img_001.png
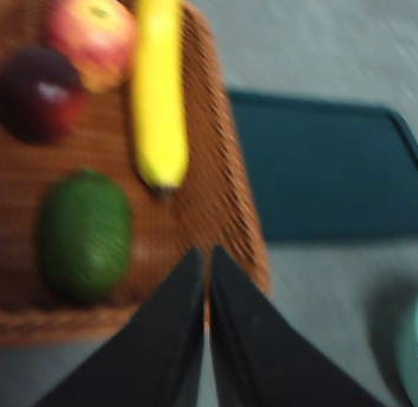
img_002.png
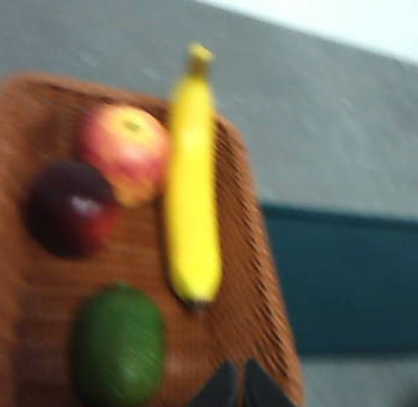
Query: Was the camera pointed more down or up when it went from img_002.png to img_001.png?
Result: down
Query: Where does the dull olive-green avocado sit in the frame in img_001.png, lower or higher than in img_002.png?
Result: higher
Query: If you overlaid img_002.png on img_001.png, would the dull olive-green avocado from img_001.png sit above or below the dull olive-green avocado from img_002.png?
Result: above
